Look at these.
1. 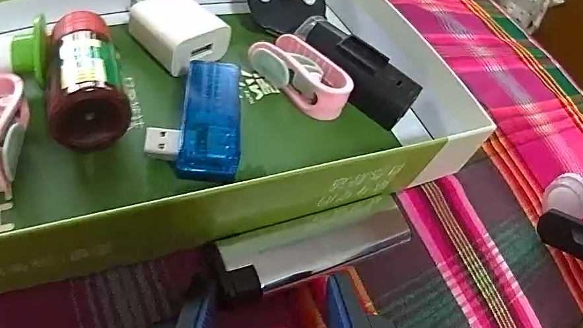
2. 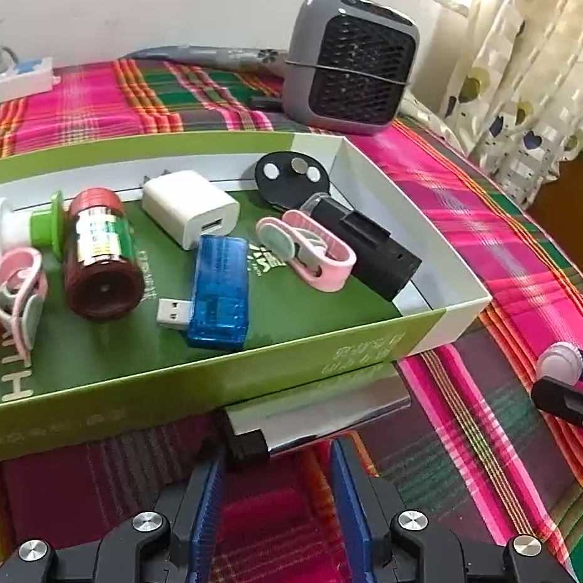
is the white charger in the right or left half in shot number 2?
left
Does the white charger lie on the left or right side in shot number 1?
left
